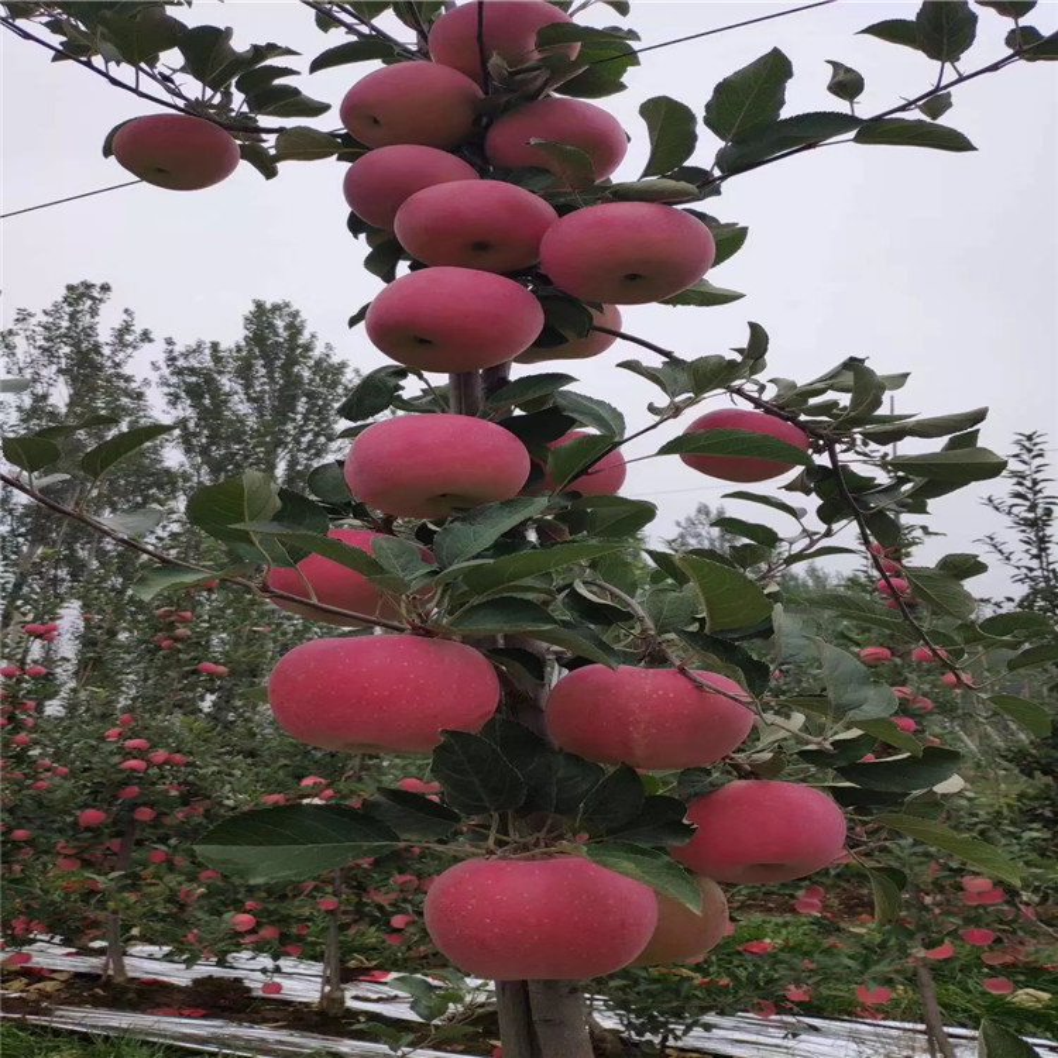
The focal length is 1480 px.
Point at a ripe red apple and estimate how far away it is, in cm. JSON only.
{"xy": [539, 919], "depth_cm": 53.8}
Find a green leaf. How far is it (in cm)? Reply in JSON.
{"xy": [292, 842], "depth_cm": 55.2}
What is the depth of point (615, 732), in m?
0.58
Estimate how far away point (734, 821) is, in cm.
61.4
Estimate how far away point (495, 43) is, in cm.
71.1
